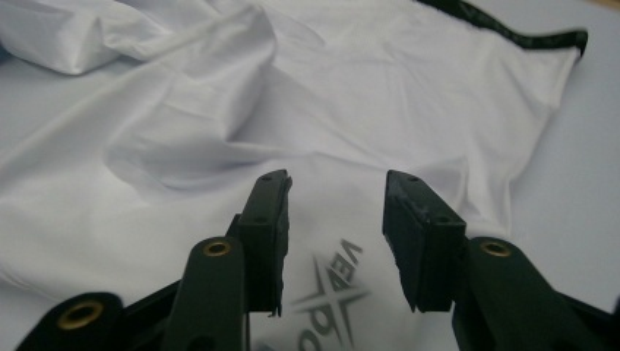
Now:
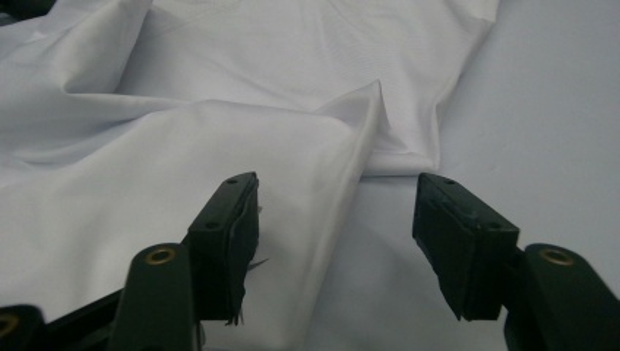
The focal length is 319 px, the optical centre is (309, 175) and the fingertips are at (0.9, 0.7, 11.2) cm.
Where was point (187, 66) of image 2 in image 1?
[291, 117]
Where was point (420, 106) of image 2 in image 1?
[492, 178]
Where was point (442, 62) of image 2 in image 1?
[512, 141]
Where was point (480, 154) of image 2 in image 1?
[546, 228]
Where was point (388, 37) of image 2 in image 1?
[462, 111]
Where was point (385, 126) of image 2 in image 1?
[466, 195]
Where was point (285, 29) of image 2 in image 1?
[373, 94]
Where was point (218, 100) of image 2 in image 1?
[321, 153]
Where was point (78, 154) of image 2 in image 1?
[209, 185]
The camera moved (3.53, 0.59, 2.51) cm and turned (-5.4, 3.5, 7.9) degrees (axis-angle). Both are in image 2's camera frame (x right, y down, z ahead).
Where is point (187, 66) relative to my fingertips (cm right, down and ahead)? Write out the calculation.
Match in image 1: (291, 117)
Lens distortion: small
Without the rotation = (291, 117) rotated by (5.4, -3.5, -7.9) degrees = (261, 89)
Shift in x = 261 − 187 = 74 px
Pixels from centre = 261 − 309 = -48 px
Depth = (focal length × move right − pixels from centre × move ahead) ÷ shift = (319 × 3.53 − (-48) × 2.51) ÷ 74 = (1126.07 − (-120.48)) ÷ 74 = 1246.55 ÷ 74 = 16.8 cm
Right of the camera = (x − centre x) × depth ÷ focal length = (187 − 309) × 16.8 ÷ 319 = -6.4 cm
Down from the camera = (y − centre y) × depth ÷ focal length = (66 − 175) × 16.8 ÷ 319 = -5.7 cm
Offset = (right, down, depth) − fingertips = (-6.4, -5.7, 16.8) − (0.9, 0.7, 11.2) = (-7.3, -6.4, 5.6) cm
Between the fingers? no
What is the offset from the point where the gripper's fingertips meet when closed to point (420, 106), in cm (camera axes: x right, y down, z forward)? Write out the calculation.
Match in image 1: (492, 178)
Lens distortion: small
Without the rotation = (492, 178) rotated by (5.4, -3.5, -7.9) degrees = (465, 125)
Shift in x = 465 − 420 = 45 px
Pixels from centre = 465 − 309 = 156 px
Depth = (focal length × move right − pixels from centre × move ahead) ÷ shift = (319 × 3.53 − 156 × 2.51) ÷ 45 = (1126.07 − 391.56) ÷ 45 = 734.51 ÷ 45 = 16.3 cm
Right of the camera = (x − centre x) × depth ÷ focal length = (420 − 309) × 16.3 ÷ 319 = 5.7 cm
Down from the camera = (y − centre y) × depth ÷ focal length = (106 − 175) × 16.3 ÷ 319 = -3.5 cm
Offset = (right, down, depth) − fingertips = (5.7, -3.5, 16.3) − (0.9, 0.7, 11.2) = (4.8, -4.2, 5.1) cm
Between the fingers? no
